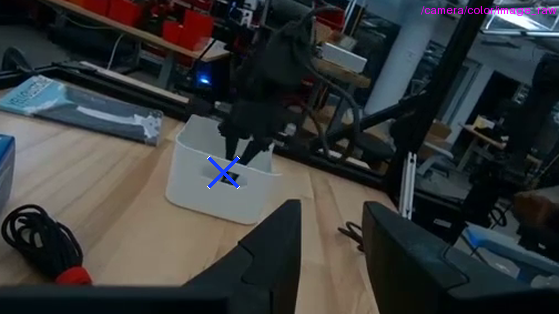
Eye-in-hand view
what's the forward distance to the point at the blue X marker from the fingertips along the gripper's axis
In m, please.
0.318 m
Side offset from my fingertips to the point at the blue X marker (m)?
0.111 m to the left
